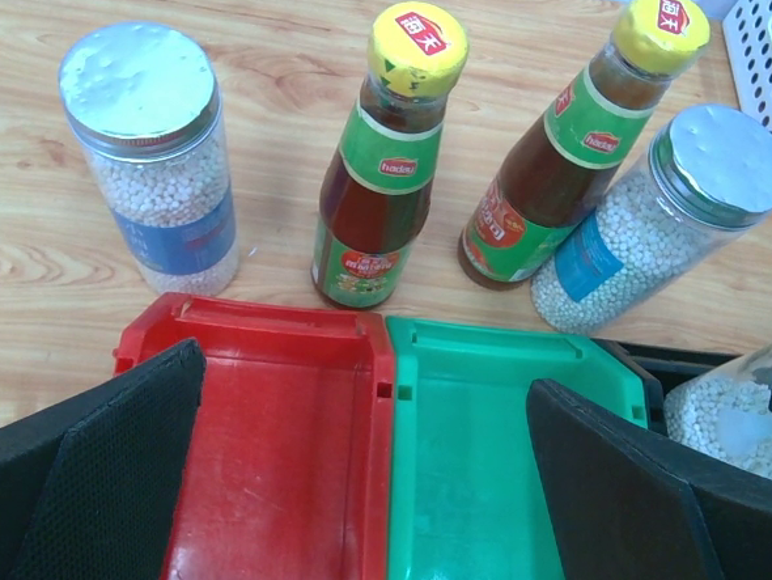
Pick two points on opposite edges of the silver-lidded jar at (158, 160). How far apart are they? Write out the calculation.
True span ≈ 5.5 cm
Edge pixels: (97, 181), (224, 139)
Apparent span = sqrt((224 - 97)^2 + (181 - 139)^2) = 134 px
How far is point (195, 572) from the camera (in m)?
0.28
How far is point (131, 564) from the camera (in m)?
0.10
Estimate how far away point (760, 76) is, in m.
0.44
